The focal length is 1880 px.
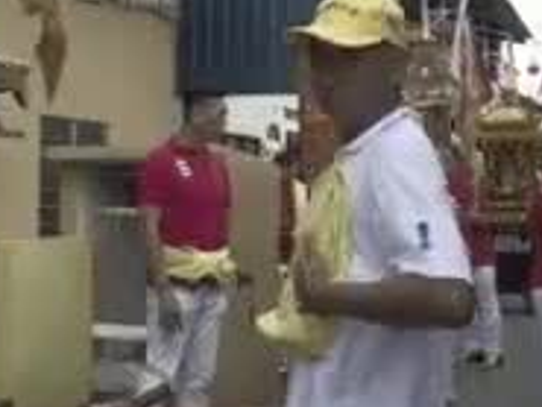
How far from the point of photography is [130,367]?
1266 cm

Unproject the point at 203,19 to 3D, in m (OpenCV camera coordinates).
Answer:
(-0.79, -2.15, 21.92)

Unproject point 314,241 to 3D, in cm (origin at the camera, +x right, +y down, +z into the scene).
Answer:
(9, 8, 396)

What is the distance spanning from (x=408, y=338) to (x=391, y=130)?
0.44 m

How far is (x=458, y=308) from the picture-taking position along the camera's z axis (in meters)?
3.79

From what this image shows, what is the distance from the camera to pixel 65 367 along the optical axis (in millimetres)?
8665

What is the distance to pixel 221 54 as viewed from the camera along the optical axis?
863 inches

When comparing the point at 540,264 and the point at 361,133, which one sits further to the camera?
the point at 540,264

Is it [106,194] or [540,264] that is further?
[106,194]

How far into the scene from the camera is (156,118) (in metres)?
19.6

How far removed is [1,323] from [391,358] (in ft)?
15.6

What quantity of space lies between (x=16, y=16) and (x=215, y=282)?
639 centimetres

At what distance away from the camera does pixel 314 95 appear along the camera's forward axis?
13.8 feet

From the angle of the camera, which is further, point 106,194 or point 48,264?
point 106,194

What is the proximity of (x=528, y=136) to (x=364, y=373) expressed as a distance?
64.0 ft

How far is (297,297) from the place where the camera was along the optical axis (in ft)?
12.9

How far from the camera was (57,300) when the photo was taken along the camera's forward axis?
353 inches

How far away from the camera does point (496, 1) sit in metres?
36.9

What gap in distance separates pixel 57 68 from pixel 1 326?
83.8 inches

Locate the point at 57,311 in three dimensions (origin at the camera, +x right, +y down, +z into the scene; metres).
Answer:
(-1.00, 0.51, 8.85)

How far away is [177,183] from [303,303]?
18.1ft

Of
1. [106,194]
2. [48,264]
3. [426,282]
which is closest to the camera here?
[426,282]

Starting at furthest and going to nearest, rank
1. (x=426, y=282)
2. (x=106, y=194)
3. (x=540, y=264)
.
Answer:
(x=106, y=194) > (x=540, y=264) > (x=426, y=282)
